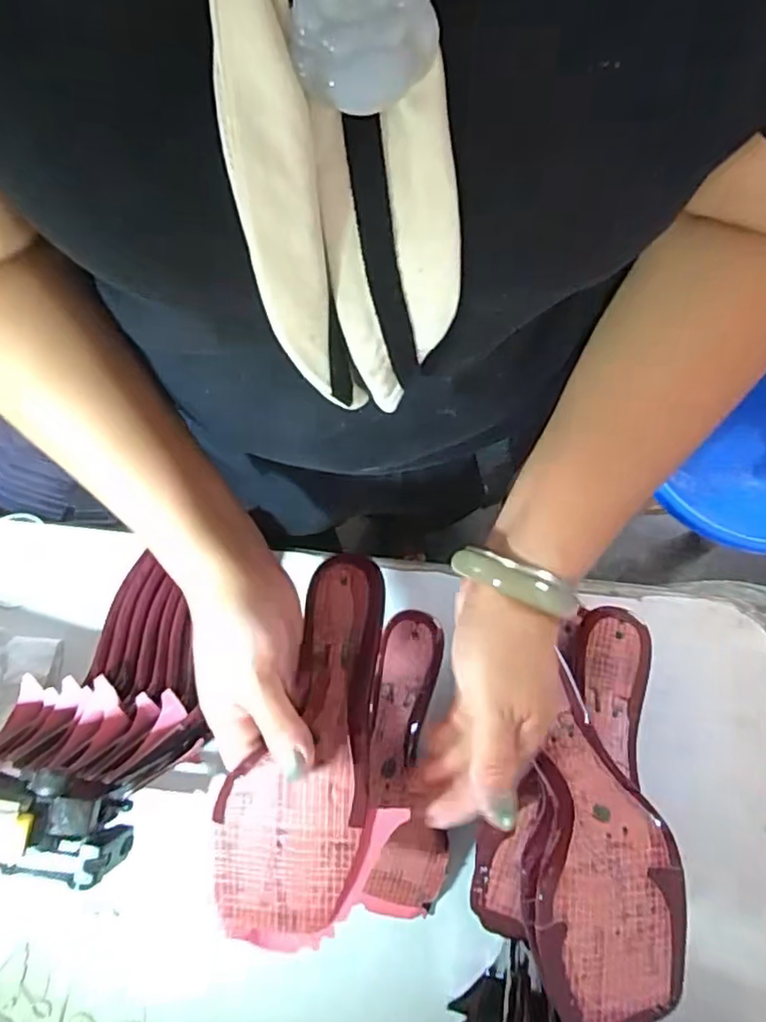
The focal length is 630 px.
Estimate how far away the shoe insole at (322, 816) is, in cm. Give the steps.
Edge pixels: (384, 582), (228, 937)
Real size ~ 23.1 cm
Size in the image = sqrt((384 - 228)**2 + (937 - 582)**2) = 388 px
Depth = focal length * real size / size in the image = 630 * 23.1 / 388 = 37.5 cm
